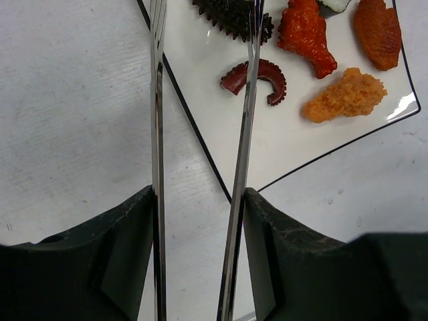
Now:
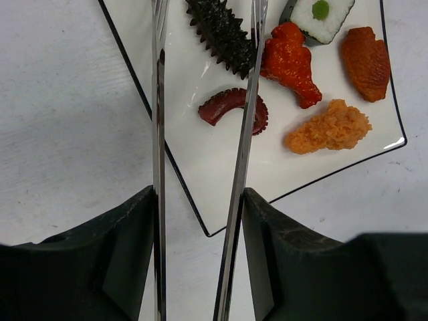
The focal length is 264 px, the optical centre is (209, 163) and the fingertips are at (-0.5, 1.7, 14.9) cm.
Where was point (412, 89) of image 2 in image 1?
[422, 60]
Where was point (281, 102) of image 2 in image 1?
[298, 72]
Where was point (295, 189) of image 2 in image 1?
[313, 160]
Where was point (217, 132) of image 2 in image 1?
[238, 103]
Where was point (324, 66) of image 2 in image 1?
[338, 35]
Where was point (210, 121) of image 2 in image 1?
[232, 90]
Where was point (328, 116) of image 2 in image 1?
[344, 83]
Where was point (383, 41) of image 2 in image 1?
[393, 9]
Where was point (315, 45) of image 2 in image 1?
[329, 14]
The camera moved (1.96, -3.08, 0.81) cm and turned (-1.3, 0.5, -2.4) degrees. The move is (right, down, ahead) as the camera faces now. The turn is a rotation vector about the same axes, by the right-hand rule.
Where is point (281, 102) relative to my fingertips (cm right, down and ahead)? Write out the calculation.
Match in image 1: (298, 72)
Lens distortion: small
Without the rotation = (298, 72) rotated by (1.3, -0.5, 2.4) degrees = (300, 69)
Shift in y = 69 - 102 = -33 px
Pixels from centre = 69 - 163 = -94 px
Depth = (focal length × move down - pixels from centre × move ahead) / shift = (264 × (-3.08) - (-94) × 0.81) / (-33) = (-813.12 - (-76.14)) / (-33) = -736.98 / (-33) = 22.3 cm
Right of the camera = (x - centre x) × depth / focal length = (281 - 209) × 22.3 / 264 = 6.1 cm
Down from the camera = (y - centre y) × depth / focal length = (102 - 163) × 22.3 / 264 = -5.2 cm
Offset = (right, down, depth) - fingertips = (6.1, -5.2, 22.3) - (-0.5, 1.7, 14.9) = (6.6, -6.9, 7.4) cm
Between the fingers? no
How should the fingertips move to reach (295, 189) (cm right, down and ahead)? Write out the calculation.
Match in image 1: (313, 160)
Lens distortion: small
Without the rotation = (313, 160) rotated by (1.3, -0.5, 2.4) degrees = (311, 158)
Shift in y = 158 - 189 = -31 px
Pixels from centre = 158 - 163 = -5 px
Depth = (focal length × move down - pixels from centre × move ahead) / shift = (264 × (-3.08) - (-5) × 0.81) / (-31) = (-813.12 - (-4.05)) / (-31) = -809.07 / (-31) = 26.1 cm
Right of the camera = (x - centre x) × depth / focal length = (295 - 209) × 26.1 / 264 = 8.5 cm
Down from the camera = (y - centre y) × depth / focal length = (189 - 163) × 26.1 / 264 = 2.6 cm
Offset = (right, down, depth) - fingertips = (8.5, 2.6, 26.1) - (-0.5, 1.7, 14.9) = (9.0, 0.9, 11.2) cm
Between the fingers? no
